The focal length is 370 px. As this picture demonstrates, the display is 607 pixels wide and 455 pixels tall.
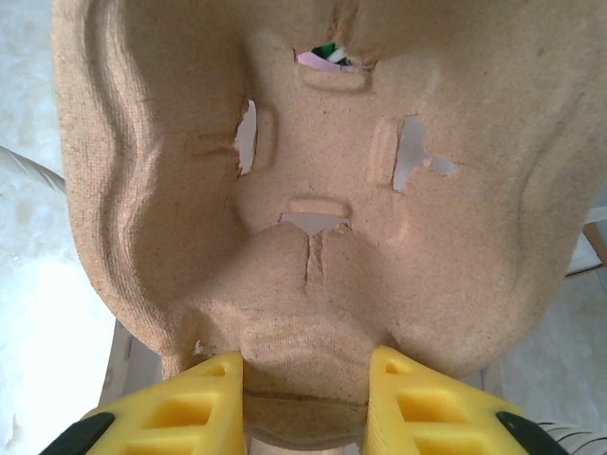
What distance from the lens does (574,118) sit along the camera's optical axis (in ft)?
0.23

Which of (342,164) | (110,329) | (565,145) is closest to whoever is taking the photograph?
(565,145)

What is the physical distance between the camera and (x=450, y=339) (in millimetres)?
87

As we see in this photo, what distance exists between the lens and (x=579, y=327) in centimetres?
41.2

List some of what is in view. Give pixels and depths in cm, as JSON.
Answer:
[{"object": "brown pulp carrier", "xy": [313, 190], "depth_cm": 10.3}]

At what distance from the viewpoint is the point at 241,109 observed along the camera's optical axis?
9.4cm

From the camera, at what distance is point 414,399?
7.1cm

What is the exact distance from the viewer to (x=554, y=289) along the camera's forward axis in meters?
0.08

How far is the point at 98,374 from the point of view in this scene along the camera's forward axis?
339 millimetres

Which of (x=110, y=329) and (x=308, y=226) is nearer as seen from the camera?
(x=308, y=226)

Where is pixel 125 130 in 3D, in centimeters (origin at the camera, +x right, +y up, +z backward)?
(-3.3, 1.9, -6.8)

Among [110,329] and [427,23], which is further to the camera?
[110,329]

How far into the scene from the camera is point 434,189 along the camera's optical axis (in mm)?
91

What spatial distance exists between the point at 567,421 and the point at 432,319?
416 mm

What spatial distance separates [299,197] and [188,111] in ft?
0.12

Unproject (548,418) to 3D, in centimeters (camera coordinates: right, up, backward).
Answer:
(25.2, -19.2, -37.9)

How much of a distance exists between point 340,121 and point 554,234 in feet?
0.18

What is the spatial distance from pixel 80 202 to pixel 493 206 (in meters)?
0.08
